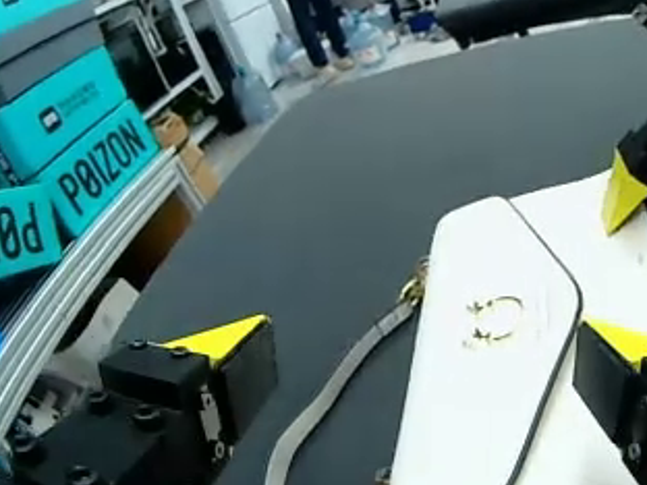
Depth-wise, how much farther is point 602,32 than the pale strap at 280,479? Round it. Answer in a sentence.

My estimate is 28 centimeters.

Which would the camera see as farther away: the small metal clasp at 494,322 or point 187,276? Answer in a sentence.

Point 187,276 lies farther out.

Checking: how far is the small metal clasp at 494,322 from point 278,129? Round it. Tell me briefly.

roughly 62 centimeters

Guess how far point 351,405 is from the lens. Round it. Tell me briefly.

Roughly 27 centimeters.

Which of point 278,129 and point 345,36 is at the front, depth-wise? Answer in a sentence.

The closer one is point 278,129.

